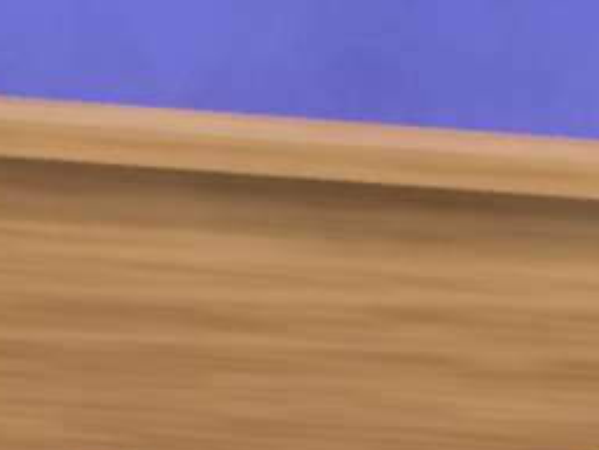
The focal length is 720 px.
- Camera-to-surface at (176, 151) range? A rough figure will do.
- 0.13 meters
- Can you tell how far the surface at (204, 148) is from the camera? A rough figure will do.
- 0.13 meters
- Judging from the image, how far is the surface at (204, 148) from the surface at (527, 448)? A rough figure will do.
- 0.09 meters
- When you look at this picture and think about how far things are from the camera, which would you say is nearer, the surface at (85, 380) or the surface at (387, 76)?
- the surface at (387, 76)
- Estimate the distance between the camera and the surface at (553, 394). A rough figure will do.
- 0.15 meters
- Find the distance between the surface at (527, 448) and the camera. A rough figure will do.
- 0.16 meters
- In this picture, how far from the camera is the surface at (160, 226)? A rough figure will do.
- 0.15 meters
